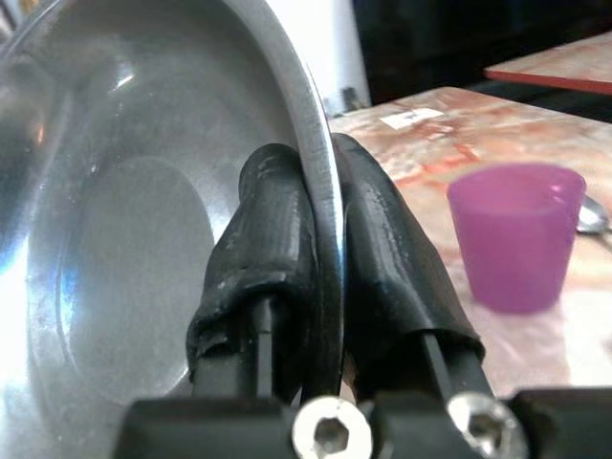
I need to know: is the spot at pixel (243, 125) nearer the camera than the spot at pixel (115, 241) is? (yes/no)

Yes

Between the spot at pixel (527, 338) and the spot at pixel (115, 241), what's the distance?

8.9 in

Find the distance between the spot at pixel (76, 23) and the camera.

5.7 in

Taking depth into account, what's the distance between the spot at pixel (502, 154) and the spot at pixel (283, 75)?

19.1 in

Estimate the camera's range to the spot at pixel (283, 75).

2.9 in

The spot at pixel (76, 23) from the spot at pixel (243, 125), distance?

3.3 in

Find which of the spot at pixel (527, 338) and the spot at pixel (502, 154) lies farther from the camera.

The spot at pixel (502, 154)

